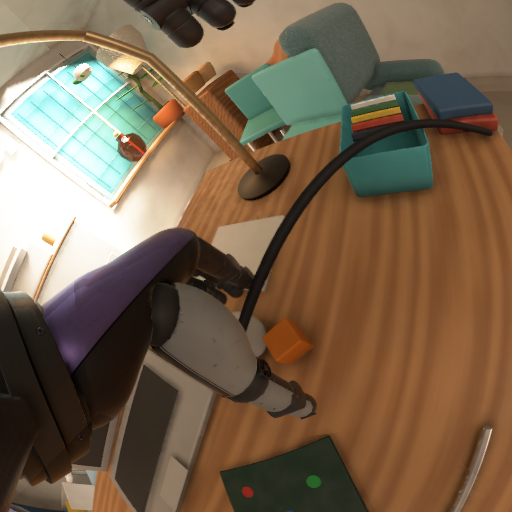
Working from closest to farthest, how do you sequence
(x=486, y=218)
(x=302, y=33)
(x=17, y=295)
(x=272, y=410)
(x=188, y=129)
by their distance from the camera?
(x=17, y=295), (x=272, y=410), (x=486, y=218), (x=302, y=33), (x=188, y=129)

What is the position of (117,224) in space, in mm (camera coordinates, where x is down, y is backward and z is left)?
(-348, -2244, 1529)

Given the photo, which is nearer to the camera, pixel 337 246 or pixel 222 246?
pixel 337 246

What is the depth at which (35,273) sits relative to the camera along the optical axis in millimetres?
1240

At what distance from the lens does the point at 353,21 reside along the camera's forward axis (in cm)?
84.3

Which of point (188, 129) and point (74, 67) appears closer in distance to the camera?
point (74, 67)

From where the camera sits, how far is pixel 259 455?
27.8 cm

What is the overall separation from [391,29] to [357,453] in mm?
2745

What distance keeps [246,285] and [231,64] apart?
2.791 m

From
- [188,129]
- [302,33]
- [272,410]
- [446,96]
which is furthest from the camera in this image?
[188,129]

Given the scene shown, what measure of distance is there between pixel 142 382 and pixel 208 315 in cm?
54.5

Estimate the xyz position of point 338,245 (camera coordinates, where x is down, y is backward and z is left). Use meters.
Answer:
(-0.019, -0.399, -0.148)

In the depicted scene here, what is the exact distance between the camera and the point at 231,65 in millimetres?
2015

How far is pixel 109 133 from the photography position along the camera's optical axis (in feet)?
6.751

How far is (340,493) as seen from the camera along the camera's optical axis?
0.178 meters

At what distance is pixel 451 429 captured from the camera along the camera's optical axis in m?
0.154

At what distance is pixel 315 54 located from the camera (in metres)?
0.802

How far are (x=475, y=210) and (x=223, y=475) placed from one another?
618 millimetres

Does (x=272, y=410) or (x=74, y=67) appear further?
(x=74, y=67)

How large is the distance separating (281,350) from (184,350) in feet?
0.730

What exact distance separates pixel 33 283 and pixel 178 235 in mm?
1987

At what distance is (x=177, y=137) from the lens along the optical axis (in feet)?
9.337

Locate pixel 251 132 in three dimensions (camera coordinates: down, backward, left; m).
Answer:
(-0.968, -1.652, 0.035)
